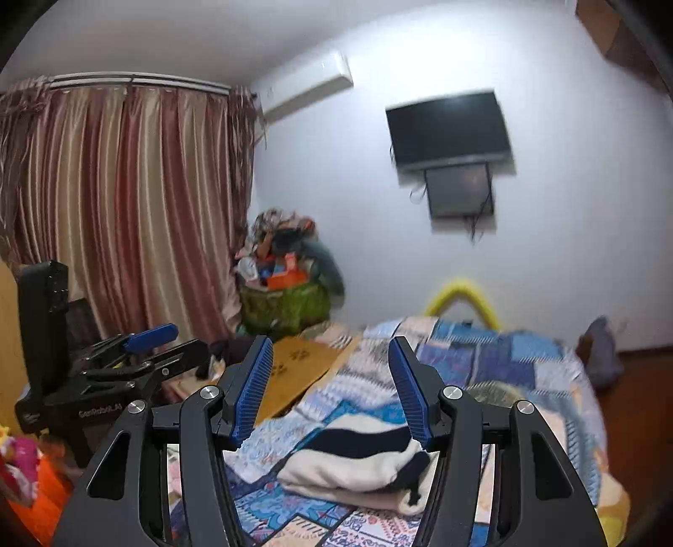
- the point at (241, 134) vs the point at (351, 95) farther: The point at (241, 134).
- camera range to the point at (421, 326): 94 centimetres.
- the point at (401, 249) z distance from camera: 167 centimetres.
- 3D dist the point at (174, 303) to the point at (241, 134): 158 centimetres.
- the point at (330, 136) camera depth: 176 centimetres.
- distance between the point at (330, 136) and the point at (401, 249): 100 centimetres.
